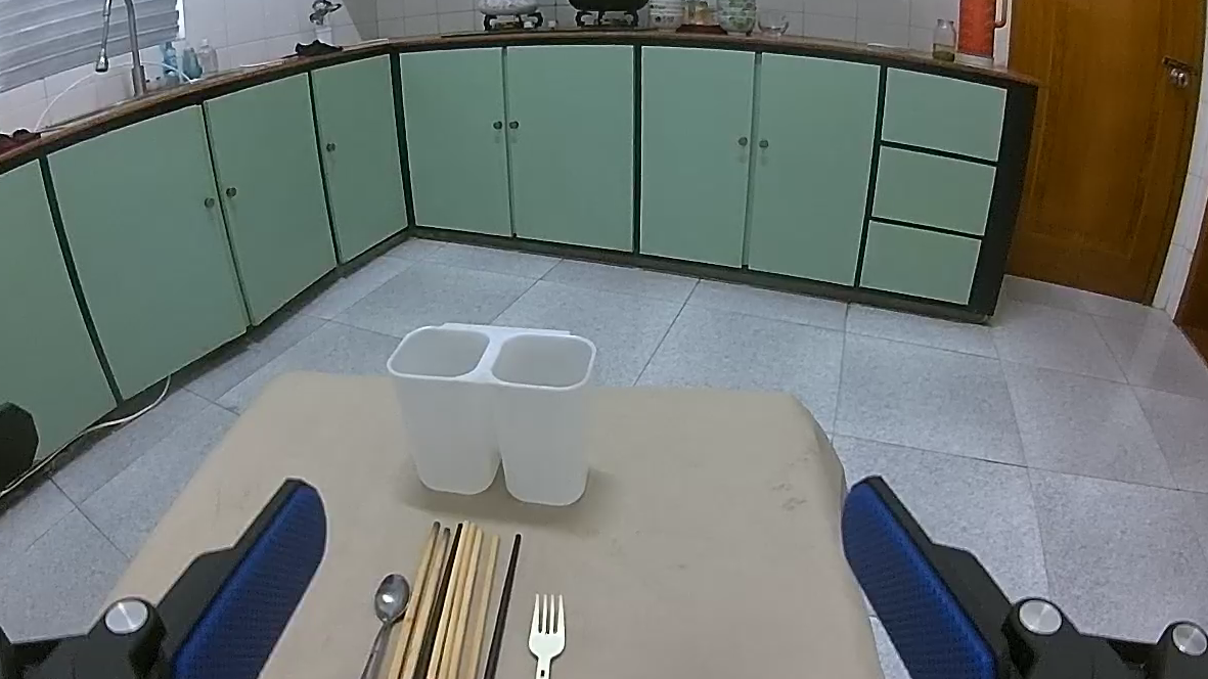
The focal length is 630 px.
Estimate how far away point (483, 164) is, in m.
2.193
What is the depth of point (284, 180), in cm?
175.8
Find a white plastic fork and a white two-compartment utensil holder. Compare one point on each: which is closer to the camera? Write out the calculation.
White plastic fork: pixel (550, 605), depth ~ 40.6 cm
White two-compartment utensil holder: pixel (488, 398), depth ~ 44.9 cm
Comparison: 40.6 < 44.9
Closer: white plastic fork
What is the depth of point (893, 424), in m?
1.344
